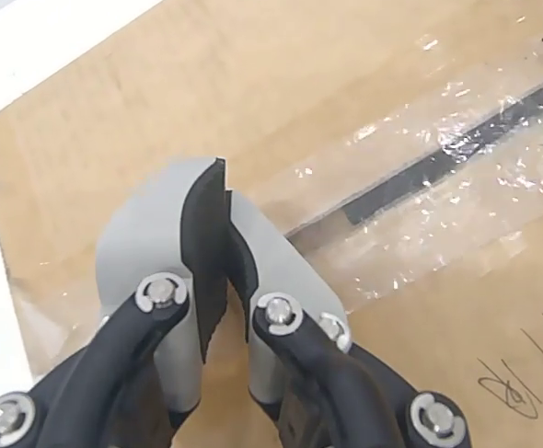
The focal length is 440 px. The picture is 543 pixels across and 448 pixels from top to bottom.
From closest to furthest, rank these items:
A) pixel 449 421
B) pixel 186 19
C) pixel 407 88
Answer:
pixel 449 421 < pixel 407 88 < pixel 186 19

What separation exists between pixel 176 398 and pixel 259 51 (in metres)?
0.12

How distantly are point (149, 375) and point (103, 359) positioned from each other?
11mm

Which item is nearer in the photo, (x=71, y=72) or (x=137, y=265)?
(x=137, y=265)

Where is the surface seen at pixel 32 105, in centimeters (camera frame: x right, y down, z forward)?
(-10.4, -5.2, 17.9)

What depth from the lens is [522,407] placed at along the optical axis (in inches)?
4.88

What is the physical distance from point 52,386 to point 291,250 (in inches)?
2.32

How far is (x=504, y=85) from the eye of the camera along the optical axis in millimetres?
141

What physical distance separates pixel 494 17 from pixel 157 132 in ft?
0.40

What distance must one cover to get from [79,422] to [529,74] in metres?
0.15

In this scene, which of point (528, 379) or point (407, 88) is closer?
point (528, 379)

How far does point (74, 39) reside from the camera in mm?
394

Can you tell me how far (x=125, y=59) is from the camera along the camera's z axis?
17.5 cm

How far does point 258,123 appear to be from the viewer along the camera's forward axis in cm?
15.5

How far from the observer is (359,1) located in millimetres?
159

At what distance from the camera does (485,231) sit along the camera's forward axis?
5.26 inches

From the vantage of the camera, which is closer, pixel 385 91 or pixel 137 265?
pixel 137 265

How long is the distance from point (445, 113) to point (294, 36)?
0.200 feet

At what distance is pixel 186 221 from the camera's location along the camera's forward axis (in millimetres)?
101

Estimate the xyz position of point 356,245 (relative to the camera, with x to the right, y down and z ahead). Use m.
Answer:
(0.026, 0.006, 0.138)

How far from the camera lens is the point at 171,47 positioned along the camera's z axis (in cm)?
17.1

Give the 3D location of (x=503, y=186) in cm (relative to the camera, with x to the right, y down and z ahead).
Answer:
(6.9, -1.1, 13.5)

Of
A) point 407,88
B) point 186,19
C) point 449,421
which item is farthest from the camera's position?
point 186,19
